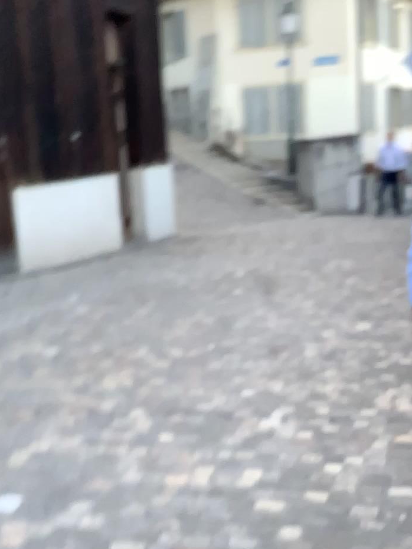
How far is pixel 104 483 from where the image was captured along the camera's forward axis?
11.8ft

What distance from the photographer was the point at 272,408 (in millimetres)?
4440

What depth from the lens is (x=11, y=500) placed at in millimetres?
3468

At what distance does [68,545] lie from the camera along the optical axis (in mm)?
3064

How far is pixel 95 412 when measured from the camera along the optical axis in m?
4.53

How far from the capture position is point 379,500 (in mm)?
3268

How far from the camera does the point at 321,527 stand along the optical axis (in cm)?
308
